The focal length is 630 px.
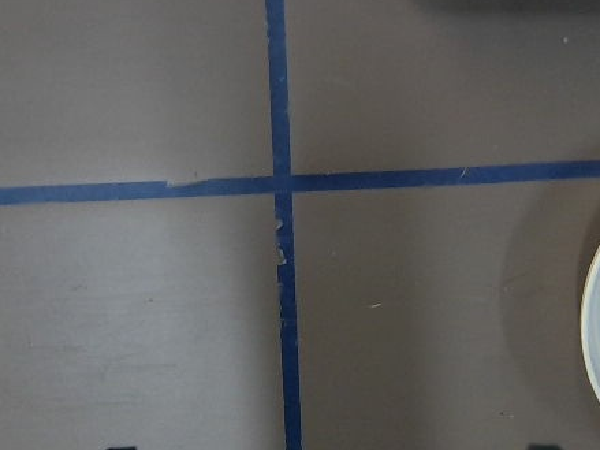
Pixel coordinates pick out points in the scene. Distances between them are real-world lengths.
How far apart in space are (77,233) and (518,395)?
277 mm

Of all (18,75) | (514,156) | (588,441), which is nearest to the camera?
(18,75)

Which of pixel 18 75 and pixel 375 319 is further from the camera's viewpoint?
pixel 375 319

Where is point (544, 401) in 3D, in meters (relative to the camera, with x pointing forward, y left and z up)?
(0.387, -0.148, -0.107)

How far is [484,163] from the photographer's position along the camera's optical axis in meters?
0.357

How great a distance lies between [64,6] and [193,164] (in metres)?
0.105

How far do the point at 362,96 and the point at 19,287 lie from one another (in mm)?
221

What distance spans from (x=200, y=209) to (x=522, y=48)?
0.195 m

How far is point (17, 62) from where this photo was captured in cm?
33.3

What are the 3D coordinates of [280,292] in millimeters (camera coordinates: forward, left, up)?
(365, 11, -39)

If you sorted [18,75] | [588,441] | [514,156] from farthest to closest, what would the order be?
1. [588,441]
2. [514,156]
3. [18,75]

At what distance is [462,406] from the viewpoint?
1.262 feet

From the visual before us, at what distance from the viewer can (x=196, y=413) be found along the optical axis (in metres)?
0.377

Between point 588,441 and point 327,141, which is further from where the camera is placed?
point 588,441

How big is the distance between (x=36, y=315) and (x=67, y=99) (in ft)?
0.409

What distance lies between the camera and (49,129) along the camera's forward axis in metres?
0.340

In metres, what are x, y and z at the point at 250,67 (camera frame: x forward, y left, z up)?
(0.340, 0.026, 0.084)

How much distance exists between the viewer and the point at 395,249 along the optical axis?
36.4 cm

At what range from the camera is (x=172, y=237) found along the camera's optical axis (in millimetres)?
355

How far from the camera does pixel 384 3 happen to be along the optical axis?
33.7 cm

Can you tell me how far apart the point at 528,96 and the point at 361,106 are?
0.091m

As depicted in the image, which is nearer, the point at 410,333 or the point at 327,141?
the point at 327,141

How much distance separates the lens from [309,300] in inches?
14.44
